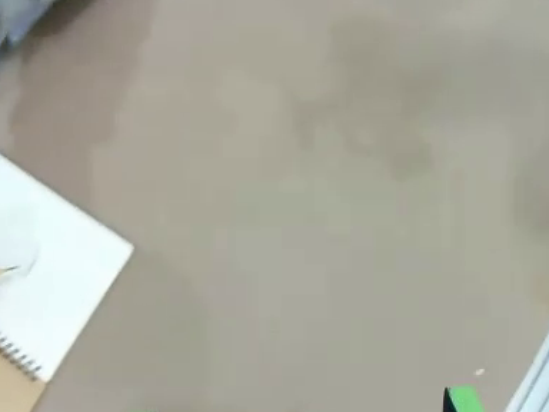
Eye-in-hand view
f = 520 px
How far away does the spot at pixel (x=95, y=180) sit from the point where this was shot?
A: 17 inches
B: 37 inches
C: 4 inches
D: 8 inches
A
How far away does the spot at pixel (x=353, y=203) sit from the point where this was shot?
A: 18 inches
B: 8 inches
A
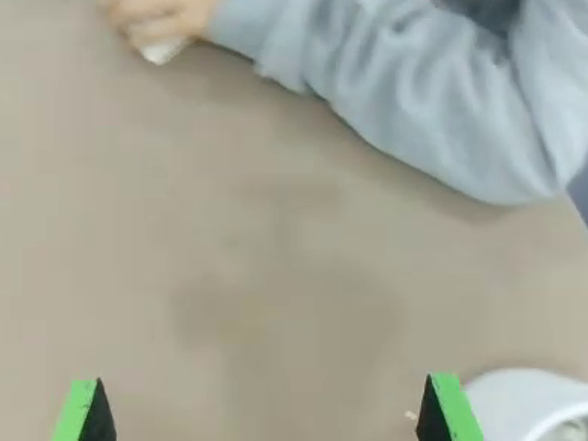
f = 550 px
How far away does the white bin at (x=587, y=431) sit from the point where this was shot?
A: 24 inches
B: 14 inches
B
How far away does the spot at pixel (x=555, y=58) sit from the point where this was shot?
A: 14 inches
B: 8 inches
A
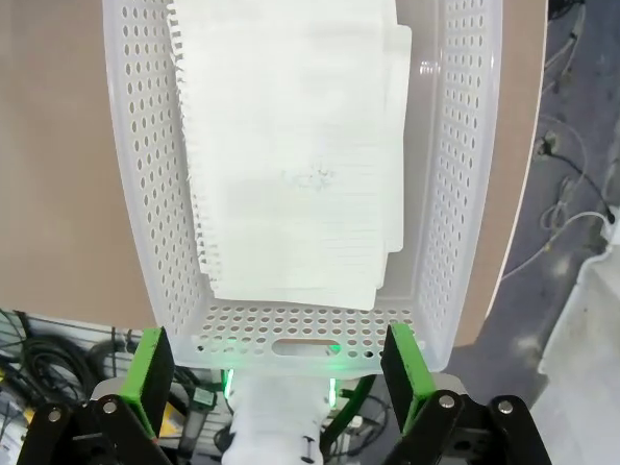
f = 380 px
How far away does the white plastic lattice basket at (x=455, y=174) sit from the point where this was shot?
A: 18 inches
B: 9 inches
B
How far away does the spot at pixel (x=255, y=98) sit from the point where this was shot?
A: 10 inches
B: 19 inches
A
